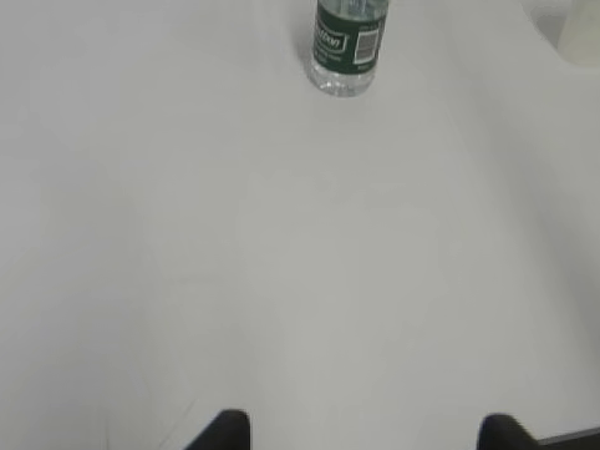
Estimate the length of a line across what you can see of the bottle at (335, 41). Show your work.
True span ≈ 5.4 cm
Edges: (312, 37), (379, 51)
Apparent span = √((379 − 312)² + (51 − 37)²) = 68 px
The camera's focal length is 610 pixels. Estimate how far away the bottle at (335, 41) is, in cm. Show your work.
Depth = focal length × true span ÷ apparent span = 610 × 5.4 ÷ 68 = 48.4 cm
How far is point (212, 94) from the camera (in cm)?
50.8
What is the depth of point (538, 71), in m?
0.590
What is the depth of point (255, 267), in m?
0.412
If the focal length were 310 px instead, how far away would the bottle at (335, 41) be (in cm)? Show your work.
Depth = focal length × true span ÷ apparent span = 310 × 5.4 ÷ 68 = 24.6 cm
